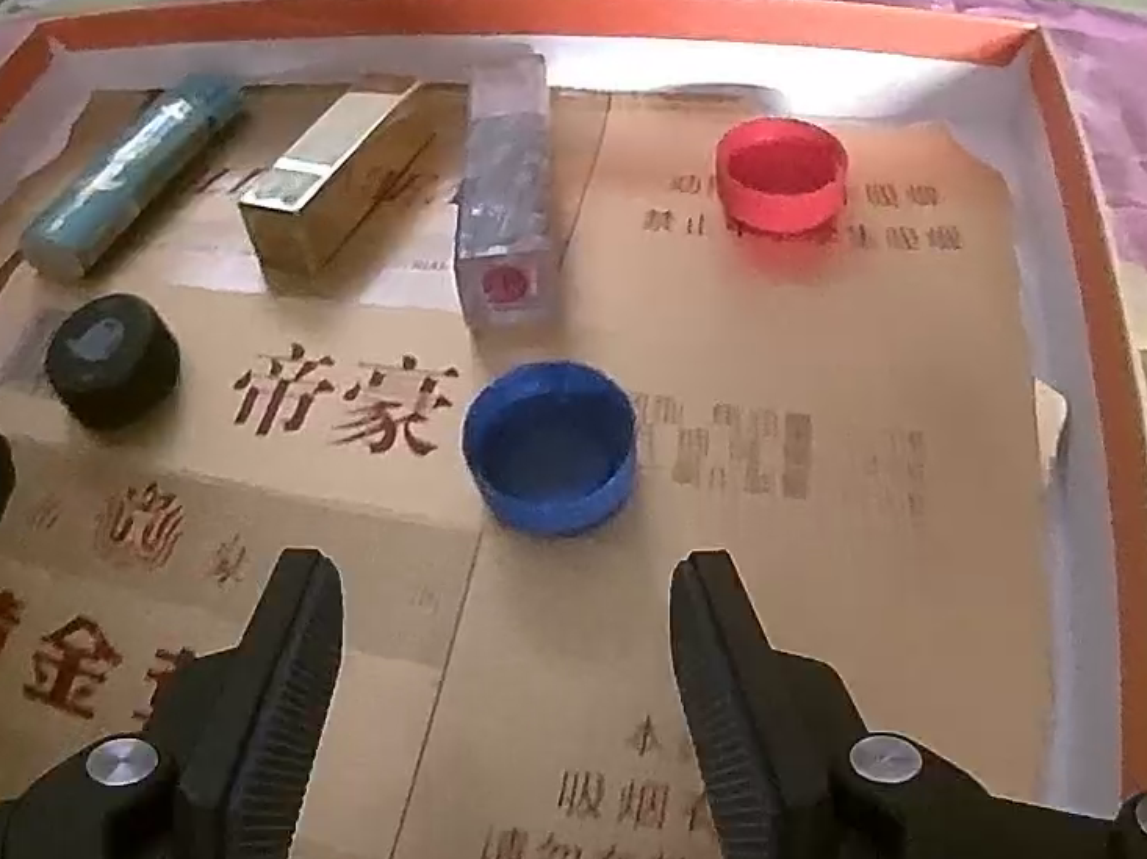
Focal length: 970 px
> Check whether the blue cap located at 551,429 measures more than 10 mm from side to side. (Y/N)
Y
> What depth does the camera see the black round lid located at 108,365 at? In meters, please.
About 0.195 m from the camera.
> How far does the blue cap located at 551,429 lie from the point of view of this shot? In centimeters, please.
Depth: 17.3 cm.
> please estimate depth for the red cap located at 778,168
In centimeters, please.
It's 21.5 cm away.
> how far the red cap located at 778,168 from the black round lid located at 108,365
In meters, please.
It comes to 0.156 m.
